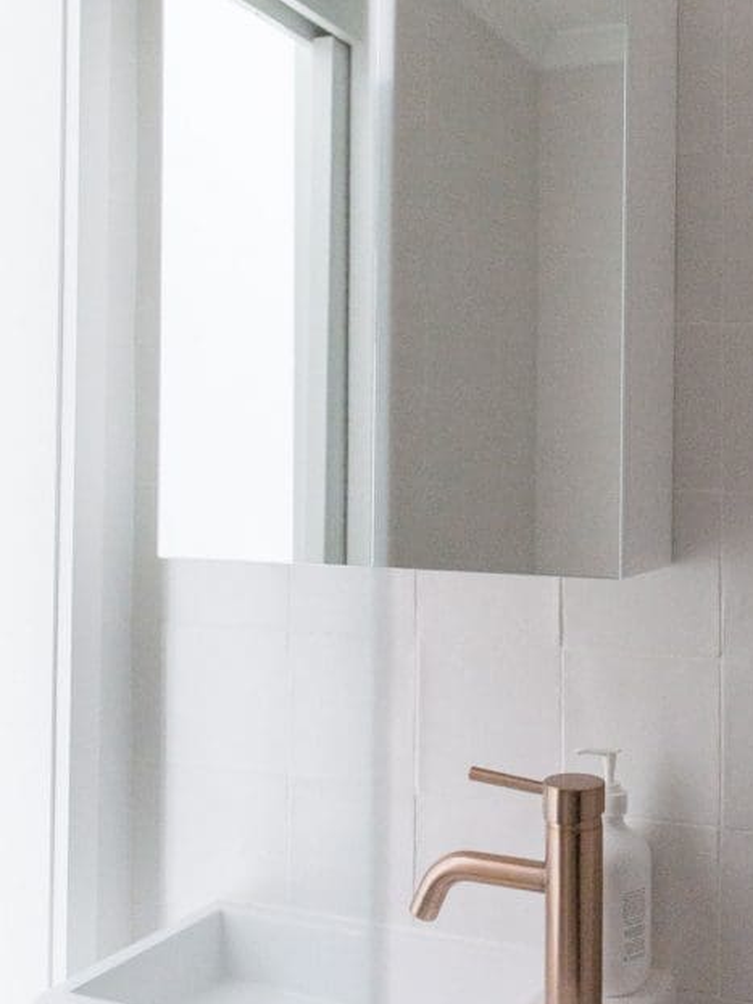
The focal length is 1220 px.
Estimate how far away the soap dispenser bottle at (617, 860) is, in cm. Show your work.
Edges: (606, 750), (633, 995)
Actual size ≈ 23.5 cm
Apparent size = √((633 − 606)² + (995 − 750)²) = 246 px
Depth = focal length × actual size / apparent size = 1220 × 23.5 / 246 = 116.5 cm
